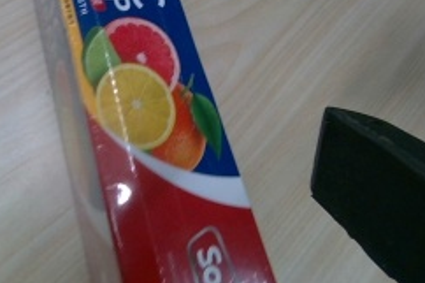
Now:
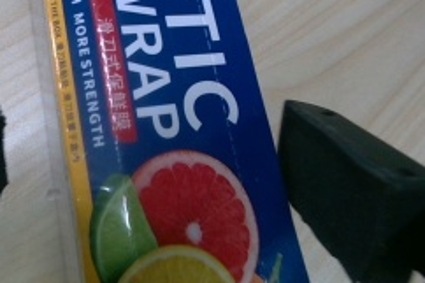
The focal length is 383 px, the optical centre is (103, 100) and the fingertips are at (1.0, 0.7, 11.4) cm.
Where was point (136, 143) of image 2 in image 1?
[106, 11]
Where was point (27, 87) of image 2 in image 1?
[27, 25]
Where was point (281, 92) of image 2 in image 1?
[207, 29]
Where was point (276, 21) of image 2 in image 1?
out of view
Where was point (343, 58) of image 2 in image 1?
[248, 8]
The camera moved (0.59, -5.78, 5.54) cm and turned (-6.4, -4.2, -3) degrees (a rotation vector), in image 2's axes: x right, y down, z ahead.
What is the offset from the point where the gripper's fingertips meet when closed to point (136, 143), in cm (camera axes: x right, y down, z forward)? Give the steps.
Same point in image 1: (106, 11)
Lens distortion: small
Without the rotation = (106, 11) rotated by (6.4, 4.2, 3) degrees = (141, -35)
Parallax in y = -35 - 143 = -178 px
Pixels from centre = -35 - 100 = -135 px
Depth = (focal length · move down - pixels from centre · move ahead) / parallax = (383 · (-5.78) - (-135) · 5.54) / (-178) = (-2213.74 - (-747.9)) / (-178) = -1465.84 / (-178) = 8.2 cm
Right of the camera = (x - centre x) · depth / focal length = (136 - 103) · 8.2 / 383 = 0.7 cm
Down from the camera = (y - centre y) · depth / focal length = (143 - 100) · 8.2 / 383 = 0.9 cm
From the fingertips = (right, down, depth) - fingertips = (0.7, 0.9, 8.2) - (1.0, 0.7, 11.4) = (-0.3, 0.2, -3.2) cm
Would closing now pinch that exact spot? maybe
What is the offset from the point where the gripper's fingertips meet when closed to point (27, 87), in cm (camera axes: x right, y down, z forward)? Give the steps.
Same point in image 1: (27, 25)
Lens distortion: small
Without the rotation = (27, 25) rotated by (6.4, 4.2, 3) degrees = (59, -23)
Parallax in y = -23 - 87 = -110 px
Pixels from centre = -23 - 100 = -123 px
Depth = (focal length · move down - pixels from centre · move ahead) / parallax = (383 · (-5.78) - (-123) · 5.54) / (-110) = (-2213.74 - (-681.42)) / (-110) = -1532.32 / (-110) = 13.9 cm
Right of the camera = (x - centre x) · depth / focal length = (27 - 103) · 13.9 / 383 = -2.8 cm
Down from the camera = (y - centre y) · depth / focal length = (87 - 100) · 13.9 / 383 = -0.5 cm
From the fingertips = (right, down, depth) - fingertips = (-2.8, -0.5, 13.9) - (1.0, 0.7, 11.4) = (-3.8, -1.2, 2.5) cm
Would closing now pinch that exact spot? no
